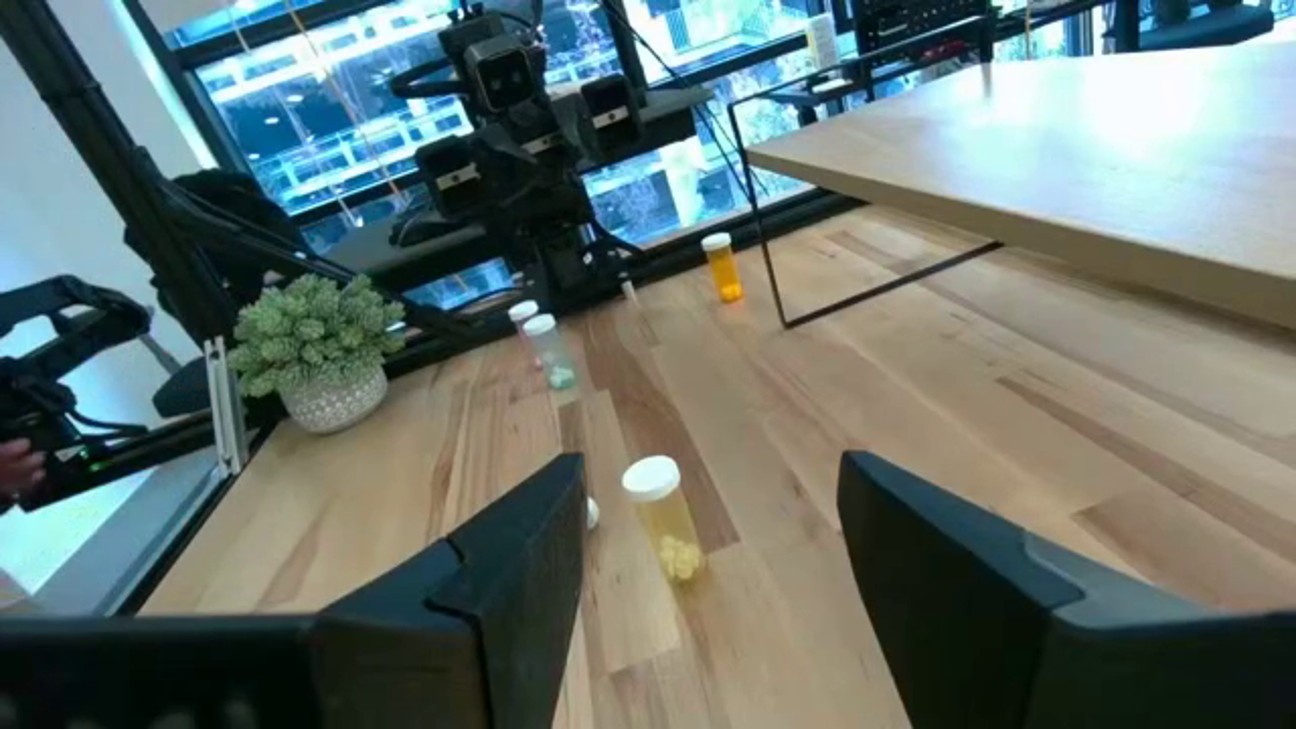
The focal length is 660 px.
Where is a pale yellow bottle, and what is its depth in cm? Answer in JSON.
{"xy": [651, 478], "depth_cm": 30.4}
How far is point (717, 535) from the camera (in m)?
0.346
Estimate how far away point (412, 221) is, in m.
1.106
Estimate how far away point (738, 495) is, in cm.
37.2
